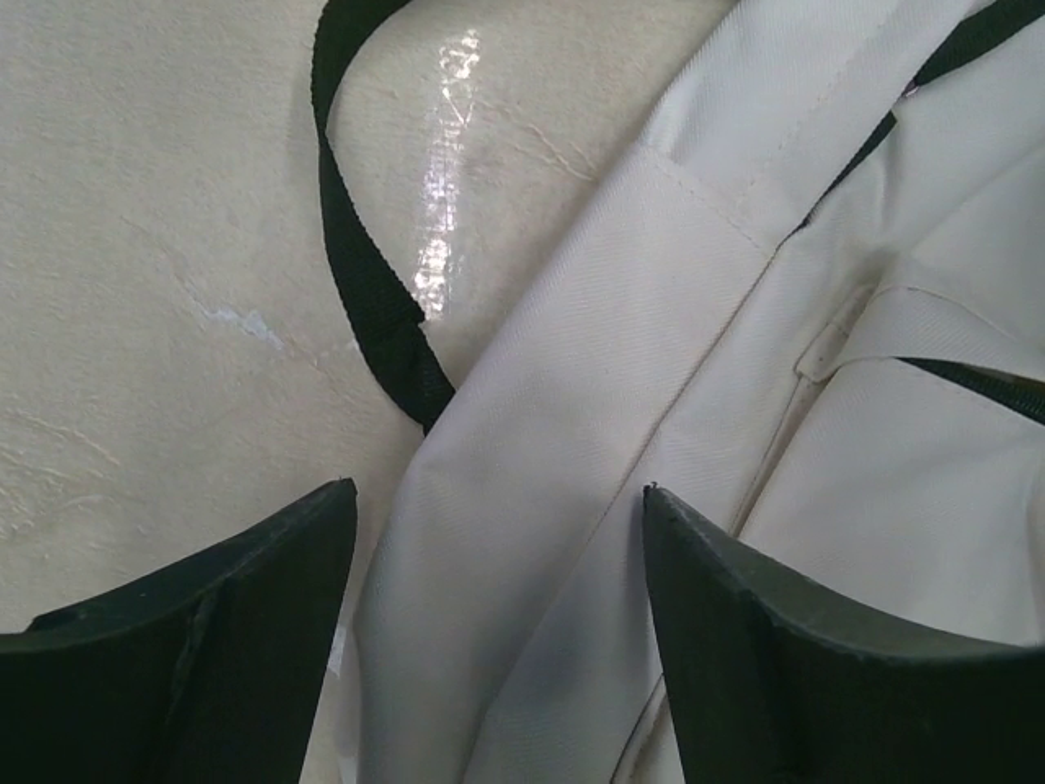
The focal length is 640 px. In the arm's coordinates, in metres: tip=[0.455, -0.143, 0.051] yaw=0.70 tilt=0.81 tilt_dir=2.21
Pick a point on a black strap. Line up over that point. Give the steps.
Black strap: pixel (386, 317)
Going straight down, the gripper lands at: (497, 497)
Gap right in the picture ≈ -0.031 m
Gap up in the picture ≈ 0.046 m
Picture right, in the arm's axes = (cos(yaw), sin(yaw)) = (cos(0.70), sin(0.70)) = (0.765, 0.644)
Picture up, in the arm's axes = (-sin(yaw), cos(yaw)) = (-0.644, 0.765)
Move = gap right × picture right + gap up × picture up = -0.031 × (0.765, 0.644) + 0.046 × (-0.644, 0.765) = (-0.053, 0.015) m
Goal = tip + move = (0.455, -0.143) + (-0.053, 0.015) = (0.402, -0.128) m
Length of the move = √((-0.053)² + 0.015²) = 0.055 m
Lined up before the move (within 0.02 m)? 0.055 ≥ 0.02, so no
